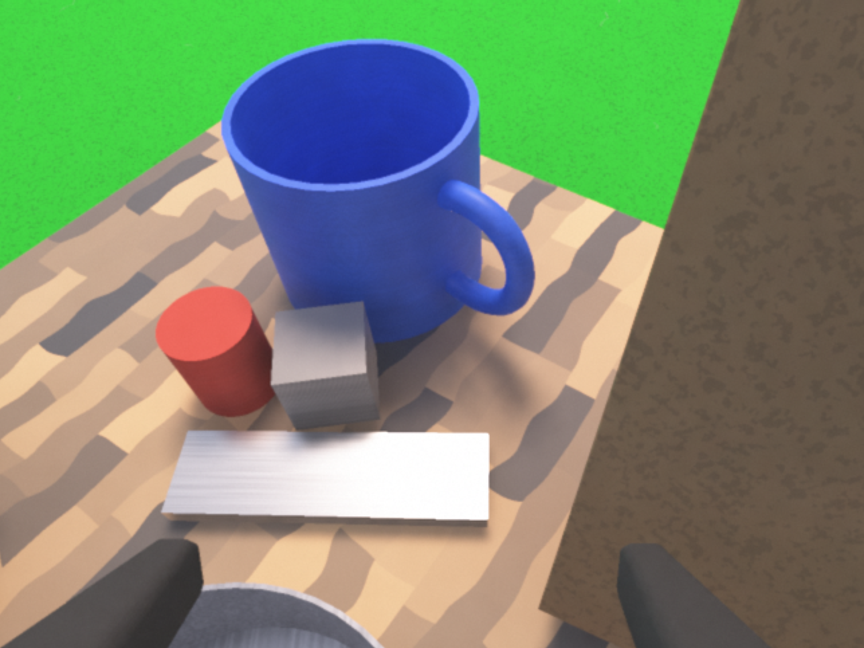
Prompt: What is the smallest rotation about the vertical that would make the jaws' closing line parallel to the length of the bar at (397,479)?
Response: roughly 1 deg

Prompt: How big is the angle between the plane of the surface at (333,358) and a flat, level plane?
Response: roughly 0 deg

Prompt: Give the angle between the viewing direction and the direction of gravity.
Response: roughly 39 deg

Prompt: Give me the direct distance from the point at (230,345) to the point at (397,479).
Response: roughly 7 cm

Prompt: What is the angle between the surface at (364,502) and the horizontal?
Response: roughly 0 deg

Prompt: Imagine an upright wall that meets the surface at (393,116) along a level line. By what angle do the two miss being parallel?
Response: roughly 0 deg

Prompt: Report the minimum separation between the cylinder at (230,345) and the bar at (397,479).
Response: roughly 1 cm

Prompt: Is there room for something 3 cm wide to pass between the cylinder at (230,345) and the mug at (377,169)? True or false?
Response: false

